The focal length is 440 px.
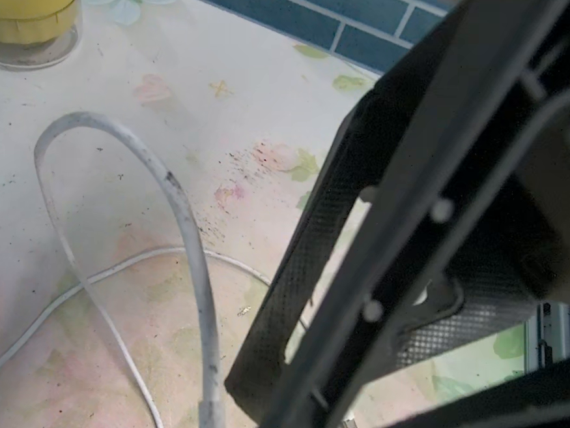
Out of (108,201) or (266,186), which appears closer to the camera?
(108,201)

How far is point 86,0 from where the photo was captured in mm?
452

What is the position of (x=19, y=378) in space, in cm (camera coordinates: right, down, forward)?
(-16.2, 9.2, 23.3)

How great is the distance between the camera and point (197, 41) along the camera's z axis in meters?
0.467

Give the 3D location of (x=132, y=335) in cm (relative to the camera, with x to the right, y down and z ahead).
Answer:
(-10.2, 7.5, 27.0)

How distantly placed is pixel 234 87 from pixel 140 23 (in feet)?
0.380

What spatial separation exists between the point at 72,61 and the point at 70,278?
211 mm

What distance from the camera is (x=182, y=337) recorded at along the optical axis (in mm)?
281

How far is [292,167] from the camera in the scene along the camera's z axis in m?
0.406

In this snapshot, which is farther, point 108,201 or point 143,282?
point 108,201

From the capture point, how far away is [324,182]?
12.0 centimetres

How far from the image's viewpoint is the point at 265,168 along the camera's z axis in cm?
39.5

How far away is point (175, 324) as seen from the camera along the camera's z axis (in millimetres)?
285

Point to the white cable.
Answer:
(204, 298)

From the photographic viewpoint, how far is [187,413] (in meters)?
0.254

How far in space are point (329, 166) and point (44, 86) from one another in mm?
346

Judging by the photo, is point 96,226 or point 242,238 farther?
point 242,238

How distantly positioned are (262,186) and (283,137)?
62 mm
